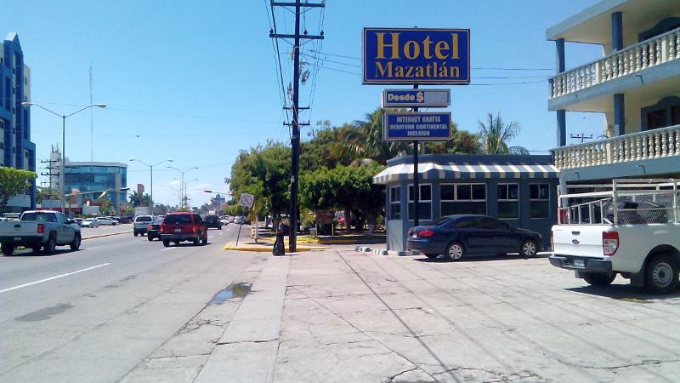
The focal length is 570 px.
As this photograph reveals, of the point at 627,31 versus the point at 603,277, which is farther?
the point at 627,31

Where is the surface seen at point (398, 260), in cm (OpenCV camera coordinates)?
(215, 252, 2116)

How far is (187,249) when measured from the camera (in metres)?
29.8

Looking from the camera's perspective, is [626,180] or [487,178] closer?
[626,180]

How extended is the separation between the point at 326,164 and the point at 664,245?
37.4 metres

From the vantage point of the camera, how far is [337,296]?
41.1 feet

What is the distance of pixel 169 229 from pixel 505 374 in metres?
28.4

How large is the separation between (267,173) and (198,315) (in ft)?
110

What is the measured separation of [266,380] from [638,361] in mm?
4550

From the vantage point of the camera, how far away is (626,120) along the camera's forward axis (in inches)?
872

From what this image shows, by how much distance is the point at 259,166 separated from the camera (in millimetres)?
44281

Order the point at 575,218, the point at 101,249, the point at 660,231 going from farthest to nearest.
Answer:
the point at 101,249, the point at 575,218, the point at 660,231

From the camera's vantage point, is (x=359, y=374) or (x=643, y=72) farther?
(x=643, y=72)

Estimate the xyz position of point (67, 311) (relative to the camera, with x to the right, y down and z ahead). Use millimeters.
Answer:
(-5178, 2286, 10914)

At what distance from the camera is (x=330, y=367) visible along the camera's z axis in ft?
23.1

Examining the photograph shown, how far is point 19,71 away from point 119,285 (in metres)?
77.3

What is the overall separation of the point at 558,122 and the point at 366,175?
15.6 meters

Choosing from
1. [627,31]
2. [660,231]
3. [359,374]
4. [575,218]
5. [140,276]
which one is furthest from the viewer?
[627,31]

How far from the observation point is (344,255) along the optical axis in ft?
80.1

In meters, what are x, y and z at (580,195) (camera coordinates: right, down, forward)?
(5.23, 0.08, 12.50)

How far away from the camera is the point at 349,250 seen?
28.4 meters

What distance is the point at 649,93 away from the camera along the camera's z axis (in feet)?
64.4

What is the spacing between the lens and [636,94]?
20016 mm
